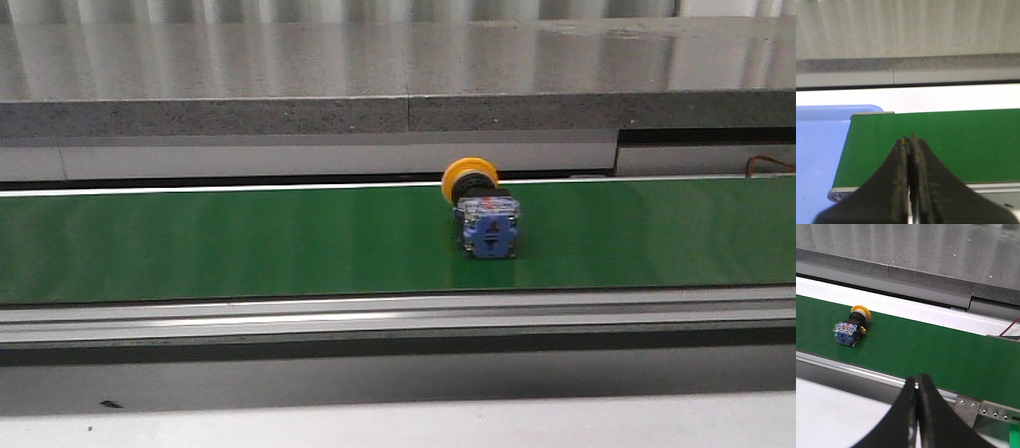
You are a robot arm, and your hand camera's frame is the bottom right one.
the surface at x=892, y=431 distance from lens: 0.069 metres.
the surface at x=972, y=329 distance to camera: 0.560 metres.
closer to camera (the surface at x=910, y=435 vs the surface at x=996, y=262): The surface at x=910, y=435.
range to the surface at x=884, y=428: 0.071 metres.
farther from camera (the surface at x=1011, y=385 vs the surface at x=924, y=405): The surface at x=1011, y=385.
